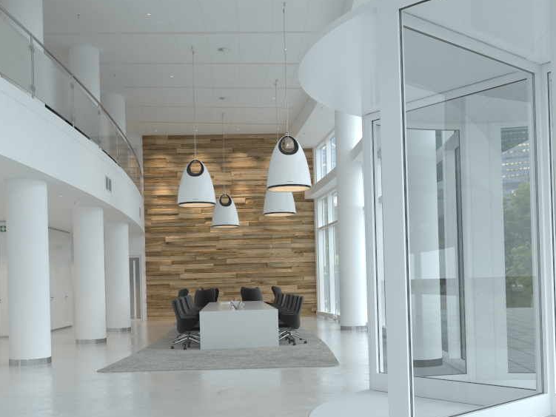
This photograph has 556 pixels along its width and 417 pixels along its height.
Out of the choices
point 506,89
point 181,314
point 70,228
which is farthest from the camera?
point 70,228

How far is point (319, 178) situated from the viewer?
24.0 m

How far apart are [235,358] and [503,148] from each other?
748 cm

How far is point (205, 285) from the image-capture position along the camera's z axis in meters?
23.6

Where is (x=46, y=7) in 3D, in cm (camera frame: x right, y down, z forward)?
(-446, -386, 1325)

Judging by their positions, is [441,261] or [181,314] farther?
[181,314]

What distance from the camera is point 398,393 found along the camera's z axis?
14.1ft

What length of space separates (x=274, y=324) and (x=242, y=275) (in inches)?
445

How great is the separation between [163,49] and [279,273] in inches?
411

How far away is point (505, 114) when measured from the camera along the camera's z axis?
13.2 feet

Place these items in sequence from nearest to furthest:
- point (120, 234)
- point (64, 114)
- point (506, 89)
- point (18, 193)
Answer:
1. point (506, 89)
2. point (18, 193)
3. point (64, 114)
4. point (120, 234)

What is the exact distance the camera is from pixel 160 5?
43.6 ft

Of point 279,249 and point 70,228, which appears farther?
point 279,249

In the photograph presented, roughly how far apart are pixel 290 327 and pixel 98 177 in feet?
16.6

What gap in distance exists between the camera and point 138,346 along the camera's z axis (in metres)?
13.6

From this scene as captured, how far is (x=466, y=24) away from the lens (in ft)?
13.8

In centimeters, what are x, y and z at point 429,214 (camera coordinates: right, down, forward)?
(98, 4, 425)

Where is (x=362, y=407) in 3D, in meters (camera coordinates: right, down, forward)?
(0.83, 1.94, 6.26)

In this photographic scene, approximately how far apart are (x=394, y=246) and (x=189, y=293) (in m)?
19.8

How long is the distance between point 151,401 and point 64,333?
1238 centimetres

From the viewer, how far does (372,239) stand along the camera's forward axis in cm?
736

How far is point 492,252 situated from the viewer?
399 cm

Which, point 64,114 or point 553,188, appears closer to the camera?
point 553,188
